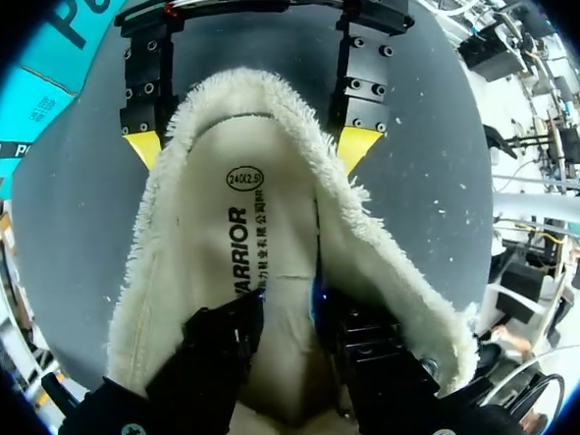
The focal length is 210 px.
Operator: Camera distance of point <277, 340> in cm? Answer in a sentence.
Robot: In camera coordinates, point <277, 340> has a depth of 9.3 cm.
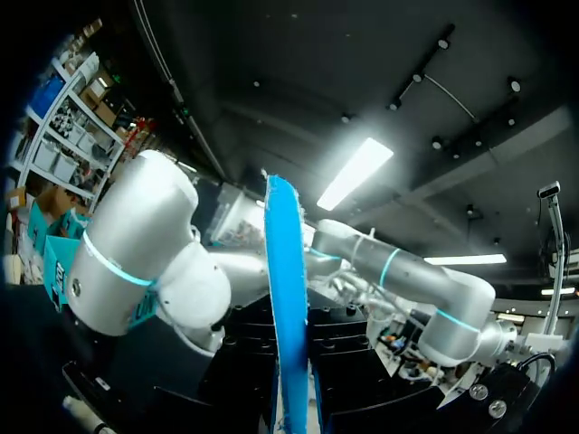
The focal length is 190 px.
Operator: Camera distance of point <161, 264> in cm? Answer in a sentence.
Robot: In camera coordinates, point <161, 264> has a depth of 14.4 cm.
